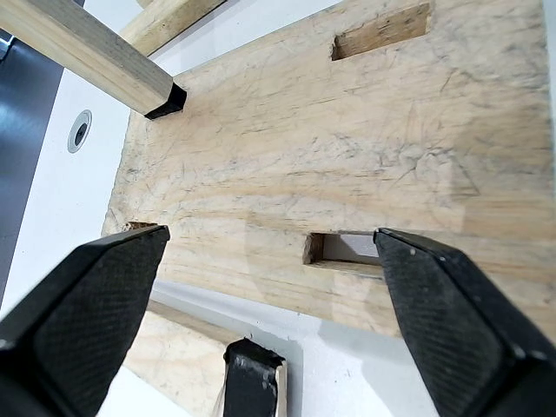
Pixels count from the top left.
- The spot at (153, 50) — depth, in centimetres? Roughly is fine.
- Approximately 25 centimetres.
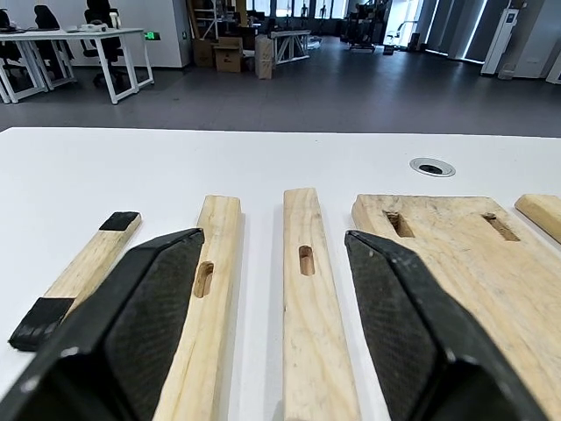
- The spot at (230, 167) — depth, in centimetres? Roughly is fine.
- Approximately 36 centimetres.
